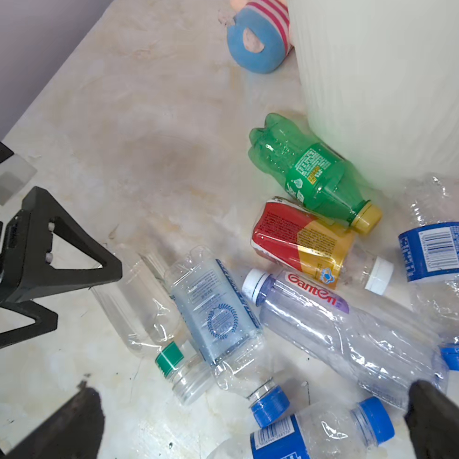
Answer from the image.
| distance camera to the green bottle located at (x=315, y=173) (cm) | 30.8 |
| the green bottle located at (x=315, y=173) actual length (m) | 0.159 |
